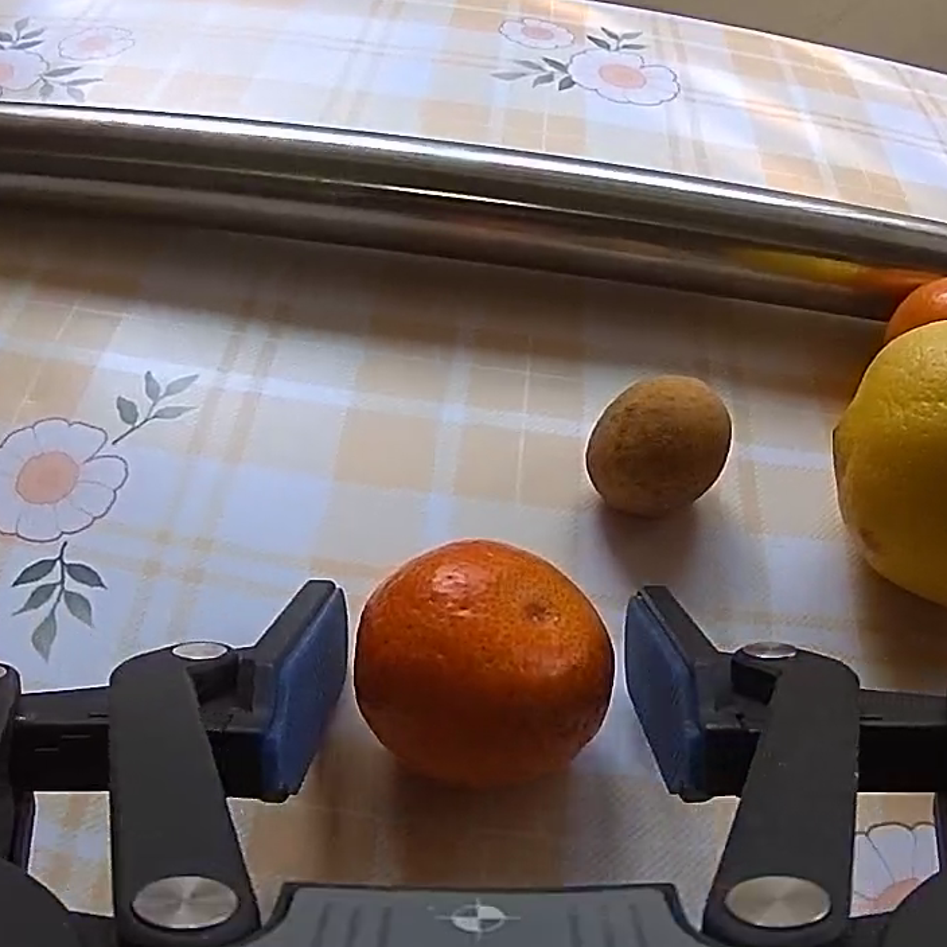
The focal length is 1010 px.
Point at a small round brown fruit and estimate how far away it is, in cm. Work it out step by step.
Location: (659, 445)
Opposite edges: (604, 501), (714, 392)
Span in the image = sqrt((714 - 604)**2 + (501 - 392)**2) = 155 px
Actual span ~ 3.0 cm
Distance from the camera = focal length * actual span / span in the image = 1010 * 3.0 / 155 = 19.5 cm
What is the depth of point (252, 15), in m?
0.345
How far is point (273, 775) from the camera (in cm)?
9.9
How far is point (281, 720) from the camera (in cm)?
10.3
